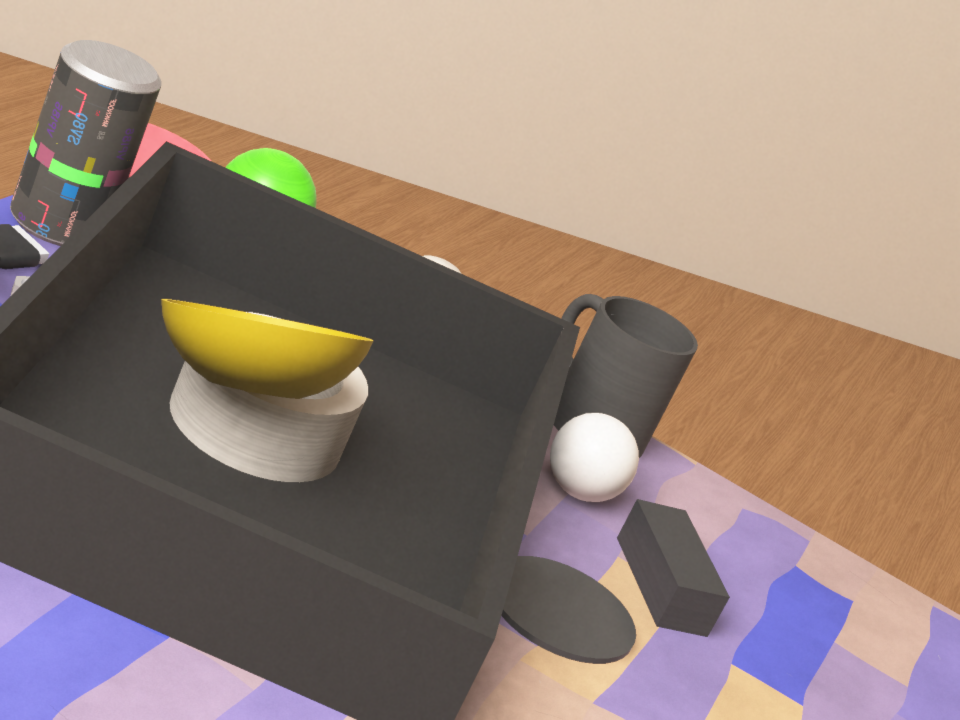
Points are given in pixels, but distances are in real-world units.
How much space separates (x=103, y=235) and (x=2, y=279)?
0.289 feet

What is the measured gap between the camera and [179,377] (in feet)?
3.821

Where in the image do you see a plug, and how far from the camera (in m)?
(19,249), 1.241 m

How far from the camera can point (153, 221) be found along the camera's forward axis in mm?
1325

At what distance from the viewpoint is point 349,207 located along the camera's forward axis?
3874mm

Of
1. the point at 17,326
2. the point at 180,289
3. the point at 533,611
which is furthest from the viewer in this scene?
the point at 180,289

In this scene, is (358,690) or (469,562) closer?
(358,690)

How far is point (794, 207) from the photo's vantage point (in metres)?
4.264

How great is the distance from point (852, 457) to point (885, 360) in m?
0.578

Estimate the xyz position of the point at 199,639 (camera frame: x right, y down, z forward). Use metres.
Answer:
(-0.139, 0.138, 0.983)

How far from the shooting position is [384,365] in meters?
1.324

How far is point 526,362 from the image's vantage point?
1.325 meters

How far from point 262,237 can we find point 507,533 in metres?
0.357

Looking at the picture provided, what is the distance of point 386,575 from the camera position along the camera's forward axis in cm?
110.5

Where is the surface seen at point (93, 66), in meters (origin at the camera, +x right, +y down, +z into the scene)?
(-0.242, -0.184, 1.245)

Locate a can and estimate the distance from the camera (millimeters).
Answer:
(84, 137), 1254 millimeters

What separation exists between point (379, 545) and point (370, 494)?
0.052 m

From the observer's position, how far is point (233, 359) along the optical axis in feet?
3.451

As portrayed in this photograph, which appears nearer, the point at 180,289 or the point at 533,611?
the point at 533,611
